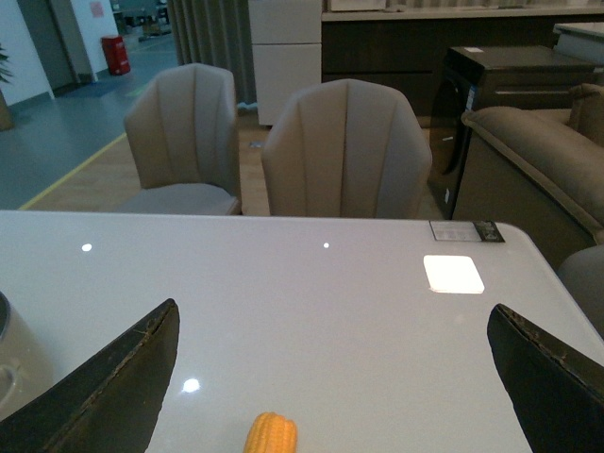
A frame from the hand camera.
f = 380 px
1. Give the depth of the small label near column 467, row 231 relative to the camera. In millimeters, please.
The depth is 791mm.
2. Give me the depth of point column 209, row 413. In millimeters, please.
438mm or so.
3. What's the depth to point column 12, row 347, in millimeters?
Point column 12, row 347 sits about 383mm away.
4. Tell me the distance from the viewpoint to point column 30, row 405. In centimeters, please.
That's 6cm.
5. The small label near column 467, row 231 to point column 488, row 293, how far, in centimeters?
The distance is about 20cm.
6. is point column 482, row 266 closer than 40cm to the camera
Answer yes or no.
no
